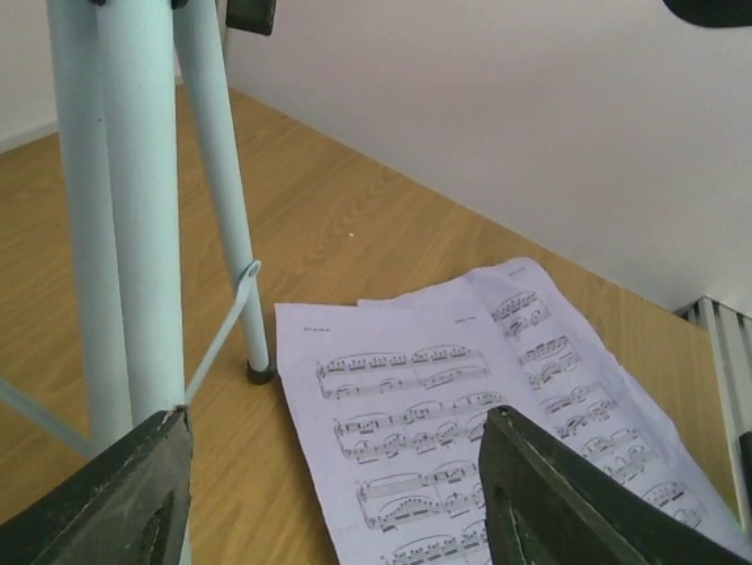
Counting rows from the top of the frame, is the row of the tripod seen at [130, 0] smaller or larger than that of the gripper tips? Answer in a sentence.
The row number is smaller for the tripod seen at [130, 0].
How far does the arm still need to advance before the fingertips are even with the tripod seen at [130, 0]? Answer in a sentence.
I'd say 0.027 meters.
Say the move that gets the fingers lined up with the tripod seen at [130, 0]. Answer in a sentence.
Adjust 0.035 meters left and 0.074 meters up.
